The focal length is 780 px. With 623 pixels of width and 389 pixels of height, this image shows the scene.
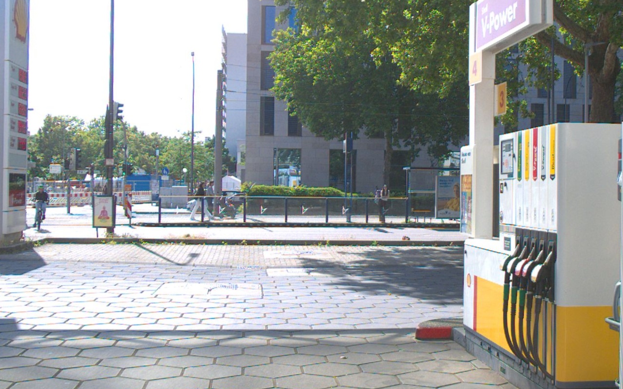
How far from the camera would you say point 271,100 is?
2789 inches

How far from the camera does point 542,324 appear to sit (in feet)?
17.7

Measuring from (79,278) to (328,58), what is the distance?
41281mm

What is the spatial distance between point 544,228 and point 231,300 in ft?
20.1

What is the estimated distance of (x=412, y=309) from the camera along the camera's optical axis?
10182mm

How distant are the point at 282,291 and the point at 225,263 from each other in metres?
4.81

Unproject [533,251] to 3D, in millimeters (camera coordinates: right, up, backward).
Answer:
(1660, -407, -5776)

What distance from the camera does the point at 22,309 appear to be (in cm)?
981

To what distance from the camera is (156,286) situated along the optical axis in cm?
1237

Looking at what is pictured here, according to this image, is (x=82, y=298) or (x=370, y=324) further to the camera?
(x=82, y=298)

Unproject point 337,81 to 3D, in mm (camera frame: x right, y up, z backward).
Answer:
(1810, 7346, -53477)

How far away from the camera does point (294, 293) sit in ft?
38.8

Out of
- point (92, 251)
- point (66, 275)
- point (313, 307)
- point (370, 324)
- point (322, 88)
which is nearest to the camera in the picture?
point (370, 324)

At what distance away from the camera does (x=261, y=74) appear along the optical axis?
7073cm

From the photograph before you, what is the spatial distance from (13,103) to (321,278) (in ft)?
31.5

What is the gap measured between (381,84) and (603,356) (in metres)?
49.1

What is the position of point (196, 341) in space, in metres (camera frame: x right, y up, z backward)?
(-1.14, -1.40, -7.93)

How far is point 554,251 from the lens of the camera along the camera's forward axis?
5388 mm

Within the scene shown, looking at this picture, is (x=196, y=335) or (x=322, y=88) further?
(x=322, y=88)

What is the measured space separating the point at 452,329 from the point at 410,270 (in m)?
7.37

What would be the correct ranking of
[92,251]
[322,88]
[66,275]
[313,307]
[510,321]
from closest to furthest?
[510,321]
[313,307]
[66,275]
[92,251]
[322,88]

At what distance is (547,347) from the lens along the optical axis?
17.9 feet

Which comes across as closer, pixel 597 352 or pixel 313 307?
pixel 597 352
